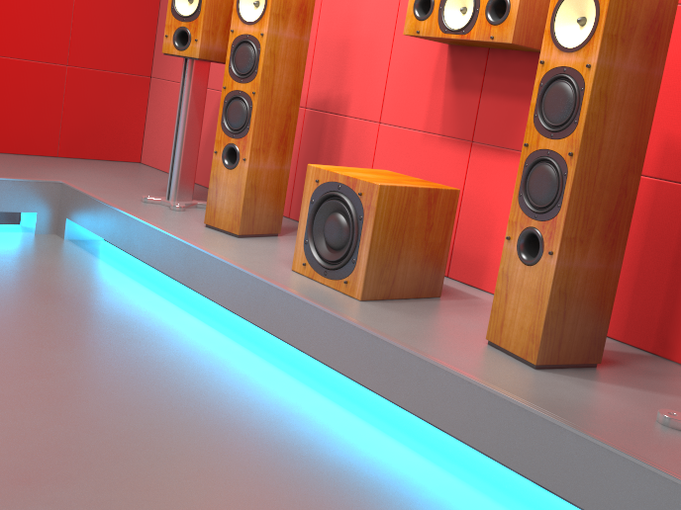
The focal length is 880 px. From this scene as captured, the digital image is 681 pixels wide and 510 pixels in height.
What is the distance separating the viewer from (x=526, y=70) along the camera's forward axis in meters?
2.93

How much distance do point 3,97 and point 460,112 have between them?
2.57 meters

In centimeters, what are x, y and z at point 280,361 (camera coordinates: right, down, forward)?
(-19, 33, 277)

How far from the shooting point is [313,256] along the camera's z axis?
2825 millimetres

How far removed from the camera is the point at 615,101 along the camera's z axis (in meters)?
2.15

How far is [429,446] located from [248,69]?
1.61 metres

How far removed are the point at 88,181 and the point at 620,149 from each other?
8.77ft

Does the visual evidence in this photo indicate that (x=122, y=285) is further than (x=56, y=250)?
No

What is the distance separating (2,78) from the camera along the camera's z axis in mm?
4458

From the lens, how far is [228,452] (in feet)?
6.77

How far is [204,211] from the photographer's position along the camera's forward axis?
3795mm

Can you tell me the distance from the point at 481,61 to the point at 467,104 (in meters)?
0.16

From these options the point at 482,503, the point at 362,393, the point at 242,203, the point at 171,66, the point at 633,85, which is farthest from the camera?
the point at 171,66

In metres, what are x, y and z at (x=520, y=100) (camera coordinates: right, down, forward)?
(0.60, -0.52, 2.95)

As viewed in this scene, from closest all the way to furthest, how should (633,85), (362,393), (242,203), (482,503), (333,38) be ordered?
(482,503) < (633,85) < (362,393) < (242,203) < (333,38)

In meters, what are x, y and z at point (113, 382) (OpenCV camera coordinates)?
(-0.61, 0.34, 2.37)

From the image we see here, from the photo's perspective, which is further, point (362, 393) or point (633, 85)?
point (362, 393)

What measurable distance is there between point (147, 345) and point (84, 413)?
1.90 ft

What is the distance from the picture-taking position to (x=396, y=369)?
89.5 inches

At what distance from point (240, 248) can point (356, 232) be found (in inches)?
24.8

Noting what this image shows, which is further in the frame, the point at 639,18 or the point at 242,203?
the point at 242,203

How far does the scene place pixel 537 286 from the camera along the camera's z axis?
2.24 meters

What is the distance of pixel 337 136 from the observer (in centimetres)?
369
